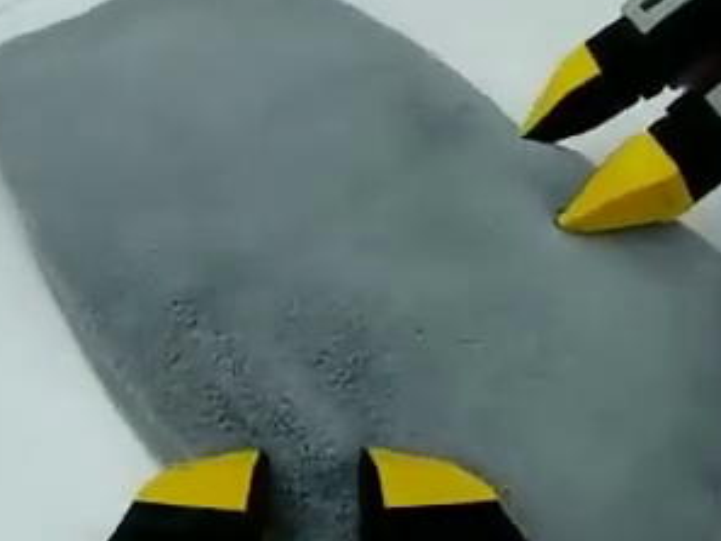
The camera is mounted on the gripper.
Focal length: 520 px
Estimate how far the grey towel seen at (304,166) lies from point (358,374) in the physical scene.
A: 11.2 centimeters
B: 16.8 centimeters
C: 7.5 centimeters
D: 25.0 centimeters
C
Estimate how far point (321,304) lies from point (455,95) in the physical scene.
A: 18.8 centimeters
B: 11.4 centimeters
B
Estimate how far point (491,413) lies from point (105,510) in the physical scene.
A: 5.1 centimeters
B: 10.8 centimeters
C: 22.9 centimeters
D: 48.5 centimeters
B
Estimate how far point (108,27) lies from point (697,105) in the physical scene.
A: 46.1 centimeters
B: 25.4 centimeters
B
